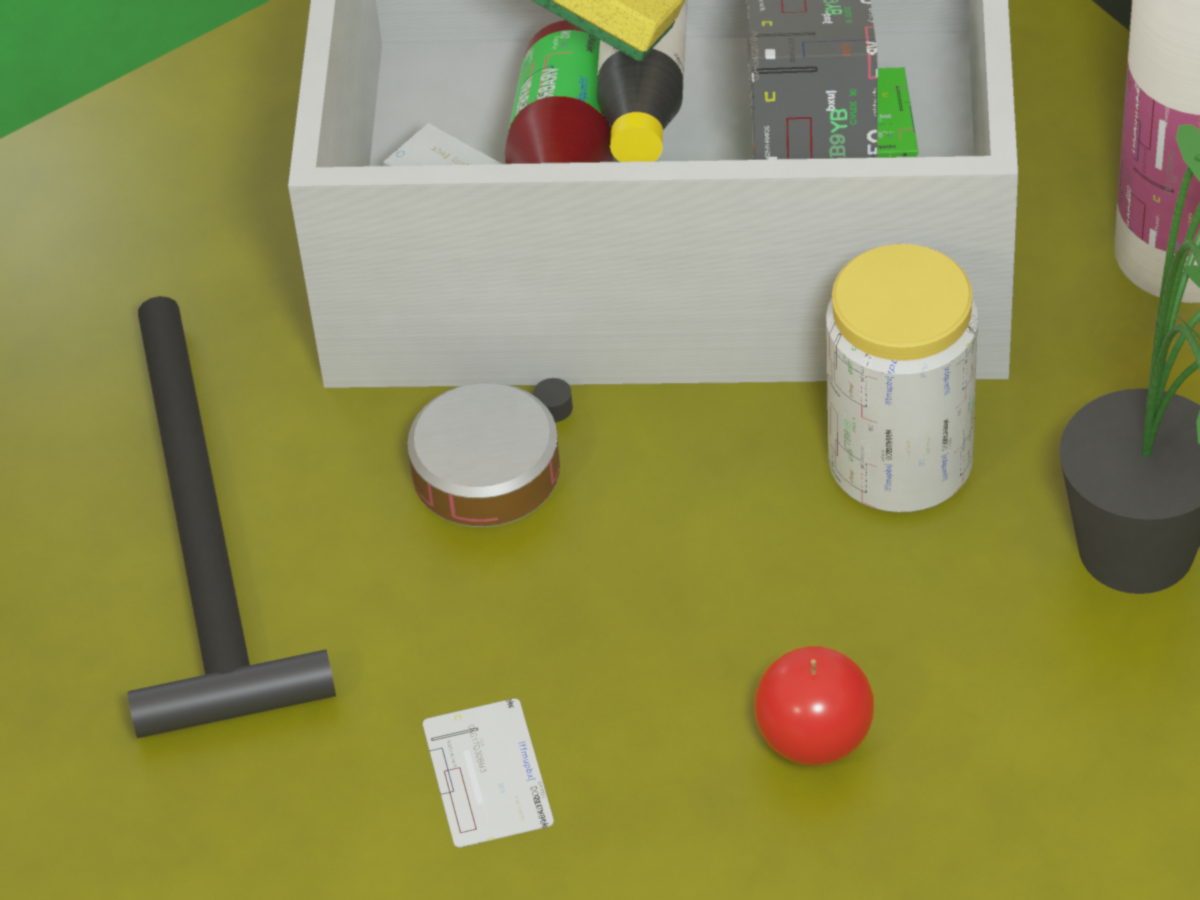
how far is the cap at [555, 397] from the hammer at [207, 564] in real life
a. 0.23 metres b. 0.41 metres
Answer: a
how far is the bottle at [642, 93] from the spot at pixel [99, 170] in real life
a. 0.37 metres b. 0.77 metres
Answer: a
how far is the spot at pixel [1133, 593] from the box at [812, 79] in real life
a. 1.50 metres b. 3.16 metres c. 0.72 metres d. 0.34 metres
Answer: d
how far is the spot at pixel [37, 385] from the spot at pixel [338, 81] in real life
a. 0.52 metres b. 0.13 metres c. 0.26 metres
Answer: c
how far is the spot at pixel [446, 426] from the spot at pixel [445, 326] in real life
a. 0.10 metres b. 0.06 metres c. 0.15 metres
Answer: b
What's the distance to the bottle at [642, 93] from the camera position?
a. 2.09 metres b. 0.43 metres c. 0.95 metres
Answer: a
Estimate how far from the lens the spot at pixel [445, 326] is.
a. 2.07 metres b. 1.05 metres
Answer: a
